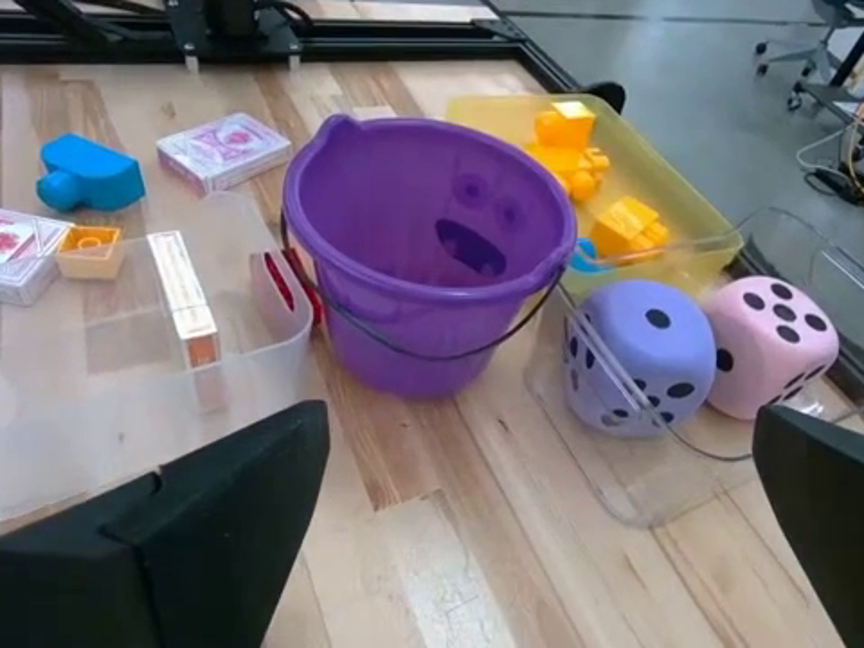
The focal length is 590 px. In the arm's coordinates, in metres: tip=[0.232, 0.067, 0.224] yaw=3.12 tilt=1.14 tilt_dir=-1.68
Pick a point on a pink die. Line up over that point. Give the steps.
Pink die: pixel (774, 335)
Where the gripper would land: below the image
Offset right in the image ≈ 0.217 m
Offset up in the image ≈ 0.210 m
Image right, in the arm's axes = (cos(yaw), sin(yaw)) = (cos(3.12), sin(3.12)) = (-1.000, 0.022)
Image up, in the arm's axes = (-sin(yaw), cos(yaw)) = (-0.022, -1.000)
Move = offset right · image right + offset up · image up = 0.217 · (-1.000, 0.022) + 0.210 · (-0.022, -1.000) = (-0.222, -0.205) m
New position = tip + move = (0.232, 0.067) + (-0.222, -0.205) = (0.010, -0.138) m
Length of the move = √((-0.222)² + (-0.205)²) = 0.302 m
Lined up already (within 0.02 m)? 0.302 ≥ 0.02, so no
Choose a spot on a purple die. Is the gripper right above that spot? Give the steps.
Purple die: pixel (647, 321)
Where the gripper would land: below the image
Offset right in the image ≈ 0.121 m
Offset up in the image ≈ 0.202 m
Image right, in the arm's axes = (cos(yaw), sin(yaw)) = (cos(3.12), sin(3.12)) = (-1.000, 0.022)
Image up, in the arm's axes = (-sin(yaw), cos(yaw)) = (-0.022, -1.000)
Move = offset right · image right + offset up · image up = 0.121 · (-1.000, 0.022) + 0.202 · (-0.022, -1.000) = (-0.125, -0.199) m
New position = tip + move = (0.232, 0.067) + (-0.125, -0.199) = (0.107, -0.132) m
Length of the move = √((-0.125)² + (-0.199)²) = 0.235 m
Lined up (within 0.02 m)? 0.235 ≥ 0.02, so no
